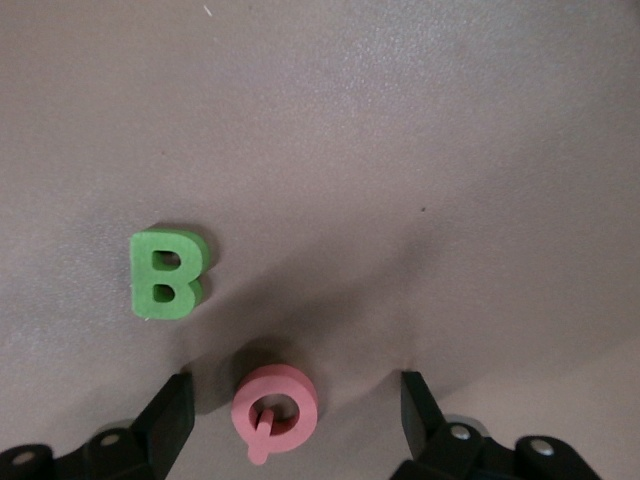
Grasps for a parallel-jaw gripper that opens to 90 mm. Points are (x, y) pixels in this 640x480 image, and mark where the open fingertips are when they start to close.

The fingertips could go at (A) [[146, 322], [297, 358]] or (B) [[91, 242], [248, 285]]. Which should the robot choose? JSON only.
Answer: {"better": "B", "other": "slips"}

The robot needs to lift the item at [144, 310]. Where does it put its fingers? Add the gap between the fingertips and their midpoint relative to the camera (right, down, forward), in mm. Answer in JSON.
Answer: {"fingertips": [[172, 347], [174, 189]], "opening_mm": 59, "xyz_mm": [-54, 11, 139]}

